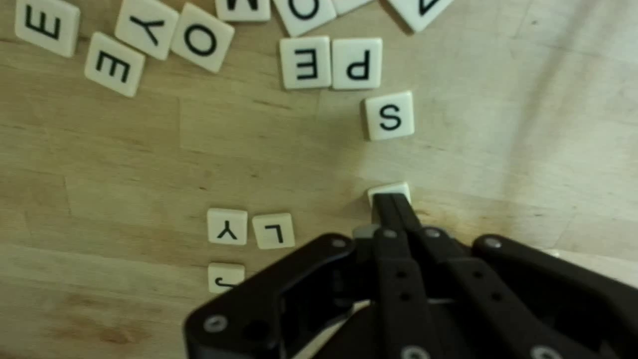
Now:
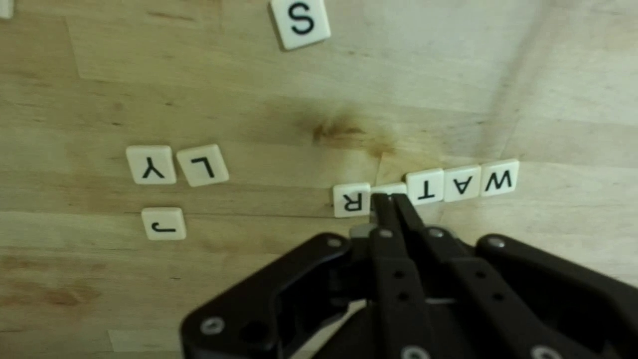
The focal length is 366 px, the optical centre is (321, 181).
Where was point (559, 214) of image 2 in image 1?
hidden
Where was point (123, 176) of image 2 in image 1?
[197, 233]
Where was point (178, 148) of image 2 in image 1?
[253, 214]
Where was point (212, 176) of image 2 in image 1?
[281, 242]
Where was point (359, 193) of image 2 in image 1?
hidden
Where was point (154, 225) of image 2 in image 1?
[218, 280]
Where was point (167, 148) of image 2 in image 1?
[245, 214]
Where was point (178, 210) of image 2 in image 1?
[242, 268]
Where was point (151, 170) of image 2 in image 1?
[226, 232]
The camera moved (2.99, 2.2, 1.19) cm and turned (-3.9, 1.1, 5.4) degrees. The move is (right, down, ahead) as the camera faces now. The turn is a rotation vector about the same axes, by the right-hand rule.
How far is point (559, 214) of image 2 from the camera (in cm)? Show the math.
Match in image 1: hidden, so can't triangulate
Depth by eye ≈ 20.8 cm
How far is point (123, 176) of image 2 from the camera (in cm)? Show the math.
Match in image 1: (197, 233)
Lens distortion: small
Without the rotation = (197, 233) rotated by (3.9, -1.1, -5.4) degrees = (194, 220)
Shift in x = 194 - 123 = 71 px
Pixels from centre = 194 - 321 = -127 px
Depth = (focal length * move right - pixels from centre * move ahead) / shift = (366 * 2.99 - (-127) * 1.19) / 71 = (1094.34 - (-151.13)) / 71 = 1245.47 / 71 = 17.5 cm
